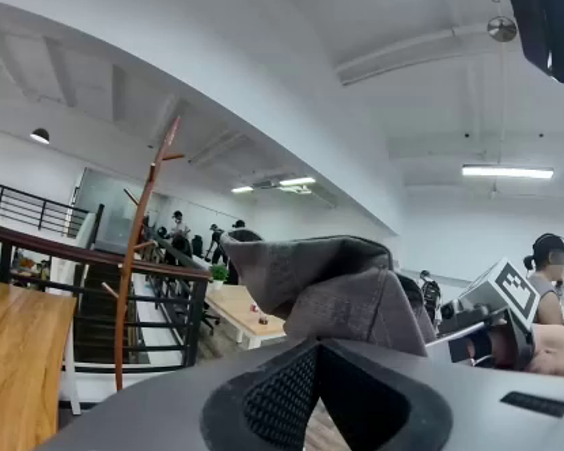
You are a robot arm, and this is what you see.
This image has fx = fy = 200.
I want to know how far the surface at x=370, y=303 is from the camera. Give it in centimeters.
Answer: 9.5 centimeters.
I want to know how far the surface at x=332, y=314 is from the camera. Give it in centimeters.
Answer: 10.2 centimeters.
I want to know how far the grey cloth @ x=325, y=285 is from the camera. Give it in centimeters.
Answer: 11.0 centimeters.
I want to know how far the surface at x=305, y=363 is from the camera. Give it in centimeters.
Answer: 8.0 centimeters.
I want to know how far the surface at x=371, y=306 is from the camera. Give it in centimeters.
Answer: 9.4 centimeters.
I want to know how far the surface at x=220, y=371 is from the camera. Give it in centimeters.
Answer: 7.0 centimeters.
